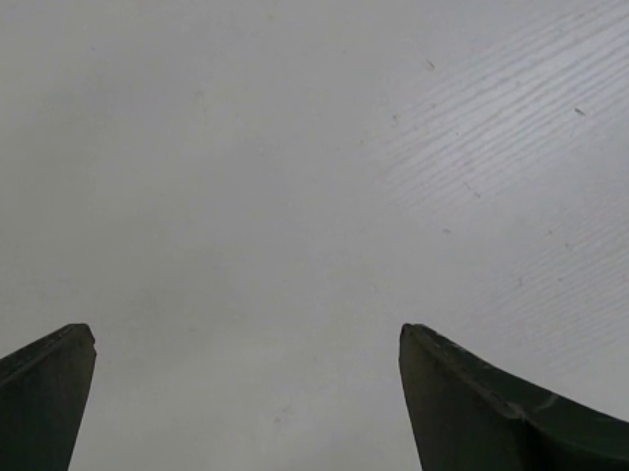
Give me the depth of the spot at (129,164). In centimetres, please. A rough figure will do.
34 centimetres
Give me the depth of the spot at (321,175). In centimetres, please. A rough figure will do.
32 centimetres
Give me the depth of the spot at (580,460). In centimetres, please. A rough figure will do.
7 centimetres
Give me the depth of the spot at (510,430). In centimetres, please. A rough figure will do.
8 centimetres
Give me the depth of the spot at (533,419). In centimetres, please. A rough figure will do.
8 centimetres
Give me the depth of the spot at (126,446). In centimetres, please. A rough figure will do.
32 centimetres
